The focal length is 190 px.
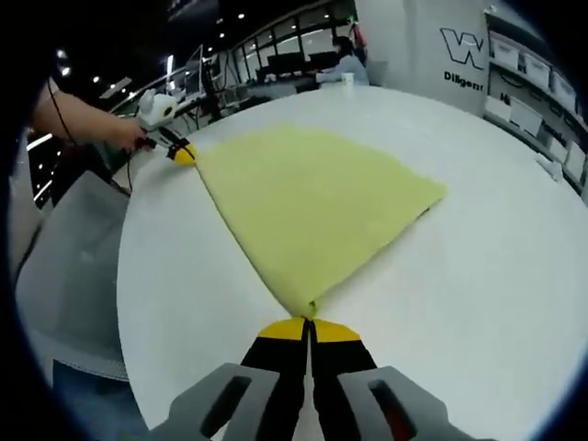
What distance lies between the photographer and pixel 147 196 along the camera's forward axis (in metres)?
0.301

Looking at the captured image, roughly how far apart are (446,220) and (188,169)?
43.1cm

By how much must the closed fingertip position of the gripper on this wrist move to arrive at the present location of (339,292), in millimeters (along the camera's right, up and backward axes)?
(14, 10, -6)

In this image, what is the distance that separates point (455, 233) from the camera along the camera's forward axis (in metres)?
0.147

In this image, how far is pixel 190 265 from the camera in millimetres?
167

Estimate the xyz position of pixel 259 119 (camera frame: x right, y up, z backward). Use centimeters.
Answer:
(-12.7, 31.2, -47.9)

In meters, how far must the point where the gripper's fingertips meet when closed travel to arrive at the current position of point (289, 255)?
0.050

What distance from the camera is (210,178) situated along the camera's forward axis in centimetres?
27.6

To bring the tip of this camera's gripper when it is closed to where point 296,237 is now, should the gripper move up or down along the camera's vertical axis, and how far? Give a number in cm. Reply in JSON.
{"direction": "up", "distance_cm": 4.9}

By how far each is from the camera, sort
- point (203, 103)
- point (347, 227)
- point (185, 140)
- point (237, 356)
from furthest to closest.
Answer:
point (203, 103)
point (185, 140)
point (347, 227)
point (237, 356)

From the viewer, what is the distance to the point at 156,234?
0.687 ft

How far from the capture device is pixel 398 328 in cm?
10.7

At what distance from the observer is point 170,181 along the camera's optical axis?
31.5 cm

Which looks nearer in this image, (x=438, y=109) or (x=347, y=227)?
(x=347, y=227)

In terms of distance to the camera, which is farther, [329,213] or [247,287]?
[329,213]

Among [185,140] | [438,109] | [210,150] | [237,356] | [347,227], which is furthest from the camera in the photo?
[438,109]

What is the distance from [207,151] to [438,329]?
49.1 centimetres

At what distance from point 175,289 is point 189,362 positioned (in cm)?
7.3

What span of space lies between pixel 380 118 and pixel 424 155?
0.191m

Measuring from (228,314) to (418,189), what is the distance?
22.3 cm

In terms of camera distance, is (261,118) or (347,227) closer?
(347,227)

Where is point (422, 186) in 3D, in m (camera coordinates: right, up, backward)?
(0.136, 0.049, -0.192)

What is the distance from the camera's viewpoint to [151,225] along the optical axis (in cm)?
22.7

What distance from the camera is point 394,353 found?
97mm

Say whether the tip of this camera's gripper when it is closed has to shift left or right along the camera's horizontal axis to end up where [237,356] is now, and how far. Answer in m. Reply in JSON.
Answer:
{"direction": "left", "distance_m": 0.057}

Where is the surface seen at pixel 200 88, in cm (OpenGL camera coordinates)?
(-41.8, 56.9, -54.6)

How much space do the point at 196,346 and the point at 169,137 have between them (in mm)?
381
